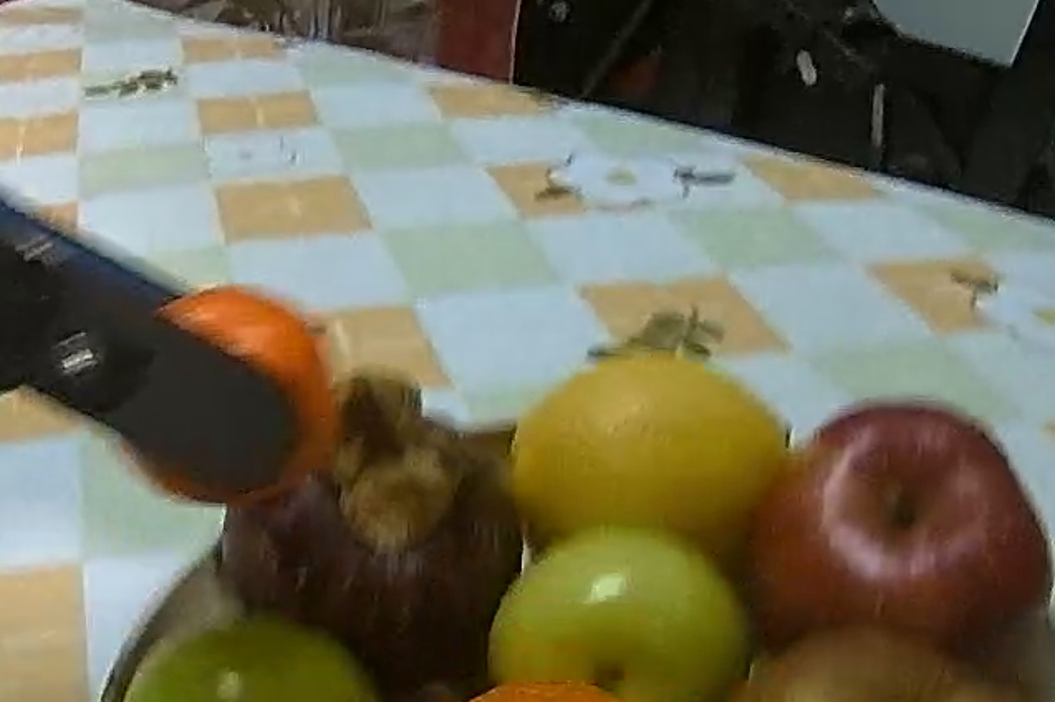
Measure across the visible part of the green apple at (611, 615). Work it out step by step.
True size ≈ 4.3 cm
Opposite edges: (510, 588), (747, 652)
Size in pixels = sqrt((747 - 510)^2 + (652 - 588)^2) = 245 px
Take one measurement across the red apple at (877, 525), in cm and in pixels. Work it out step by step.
True size ≈ 5.5 cm
Opposite edges: (752, 522), (1041, 530)
Size in pixels = sqrt((1041 - 752)^2 + (530 - 522)^2) = 289 px
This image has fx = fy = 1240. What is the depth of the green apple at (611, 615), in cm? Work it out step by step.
Depth = focal length * true size / size in pixels = 1240 * 4.3 / 245 = 21.8 cm
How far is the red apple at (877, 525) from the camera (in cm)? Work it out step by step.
Depth = focal length * true size / size in pixels = 1240 * 5.5 / 289 = 23.6 cm
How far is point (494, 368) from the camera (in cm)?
36.1
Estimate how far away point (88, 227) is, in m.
0.432
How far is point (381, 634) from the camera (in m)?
0.220
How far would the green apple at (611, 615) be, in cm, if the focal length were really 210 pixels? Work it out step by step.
Depth = focal length * true size / size in pixels = 210 * 4.3 / 245 = 3.7 cm
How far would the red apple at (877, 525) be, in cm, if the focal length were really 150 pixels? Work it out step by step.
Depth = focal length * true size / size in pixels = 150 * 5.5 / 289 = 2.9 cm
